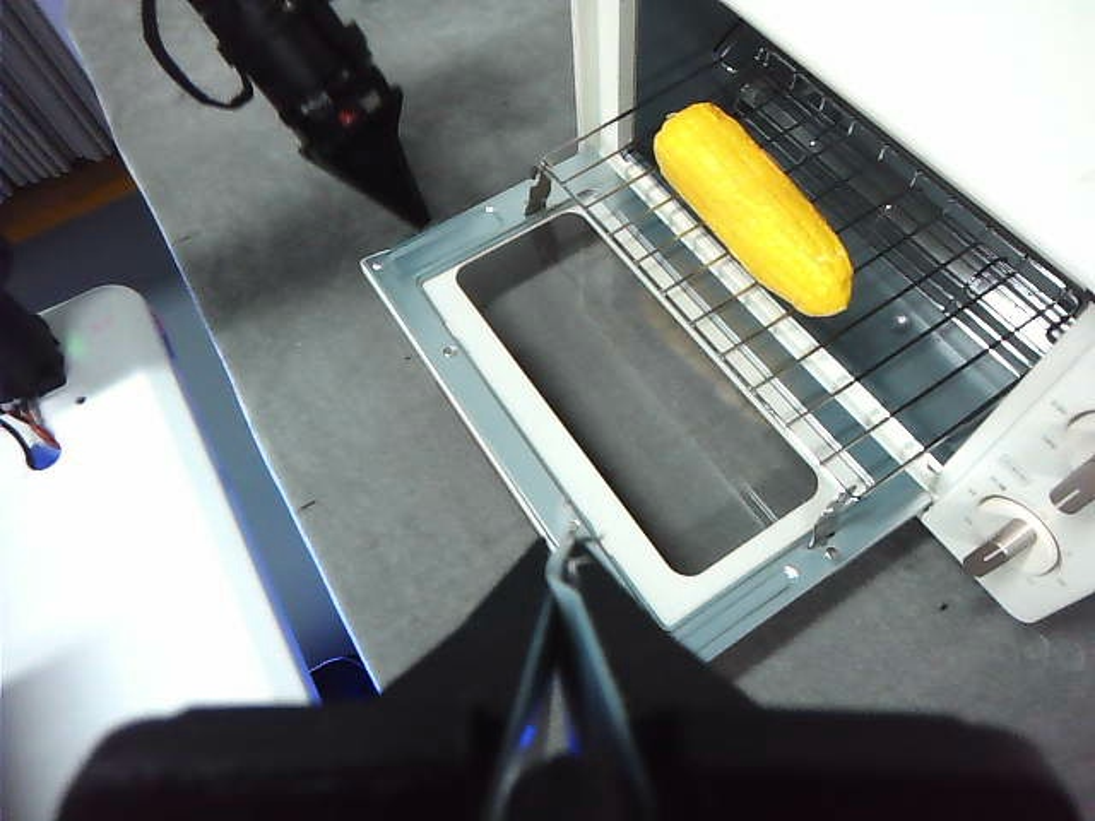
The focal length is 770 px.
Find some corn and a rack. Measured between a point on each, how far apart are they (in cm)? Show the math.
Corn: at (724, 175), depth ≈ 37.7 cm
Rack: at (852, 389), depth ≈ 38.6 cm
Gap in the image plane ≈ 12.3 cm
Depth gap = 38.6 - 37.7 = 0.9 cm
Distance = sqrt(gap in the image plane^2 + depth gap^2) = sqrt(12.3^2 + 0.9^2) = 12.3 cm
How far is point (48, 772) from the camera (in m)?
0.369
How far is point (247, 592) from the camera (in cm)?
40.6
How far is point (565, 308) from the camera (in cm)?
48.2
